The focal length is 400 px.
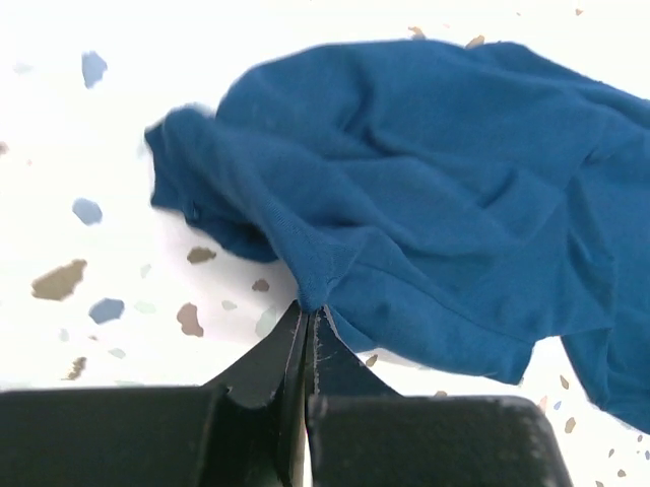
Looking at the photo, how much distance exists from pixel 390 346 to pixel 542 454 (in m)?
0.212

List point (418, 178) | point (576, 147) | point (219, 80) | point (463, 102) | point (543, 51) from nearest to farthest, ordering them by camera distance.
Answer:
point (219, 80), point (418, 178), point (463, 102), point (576, 147), point (543, 51)

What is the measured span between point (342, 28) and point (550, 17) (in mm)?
215

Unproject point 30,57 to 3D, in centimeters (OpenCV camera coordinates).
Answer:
(-14.6, -9.2, 19.1)

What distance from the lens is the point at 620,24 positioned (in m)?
0.390

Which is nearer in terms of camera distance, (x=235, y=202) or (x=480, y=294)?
(x=235, y=202)

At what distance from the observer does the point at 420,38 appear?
286 millimetres

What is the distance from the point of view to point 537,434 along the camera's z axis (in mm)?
32

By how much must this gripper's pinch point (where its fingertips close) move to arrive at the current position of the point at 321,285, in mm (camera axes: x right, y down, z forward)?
(4, -7, 31)

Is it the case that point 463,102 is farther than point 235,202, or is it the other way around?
point 463,102

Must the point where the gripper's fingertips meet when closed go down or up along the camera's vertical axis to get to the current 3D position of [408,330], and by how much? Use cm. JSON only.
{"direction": "down", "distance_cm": 2.5}

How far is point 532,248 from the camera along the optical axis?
309mm

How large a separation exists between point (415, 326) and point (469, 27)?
23.8 centimetres

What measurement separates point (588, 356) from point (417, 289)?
0.199 metres

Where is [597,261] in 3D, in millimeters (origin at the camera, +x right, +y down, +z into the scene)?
(228, 12, 335)

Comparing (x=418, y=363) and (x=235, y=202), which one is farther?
(x=418, y=363)

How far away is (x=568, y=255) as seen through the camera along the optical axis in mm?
332

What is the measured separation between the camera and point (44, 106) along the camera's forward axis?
19.2 cm

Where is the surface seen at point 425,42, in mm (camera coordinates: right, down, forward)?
(64, -140, 269)

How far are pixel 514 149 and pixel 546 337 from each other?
0.146m

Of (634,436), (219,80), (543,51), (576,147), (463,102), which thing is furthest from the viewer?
(634,436)

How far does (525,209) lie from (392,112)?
0.409ft

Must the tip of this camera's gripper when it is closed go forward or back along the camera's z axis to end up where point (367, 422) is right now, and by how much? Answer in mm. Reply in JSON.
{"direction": "back", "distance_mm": 116}

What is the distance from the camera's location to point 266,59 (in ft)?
0.785

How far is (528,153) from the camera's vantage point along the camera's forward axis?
301 mm

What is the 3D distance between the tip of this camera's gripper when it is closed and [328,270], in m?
0.046

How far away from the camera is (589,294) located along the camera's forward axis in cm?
33.1
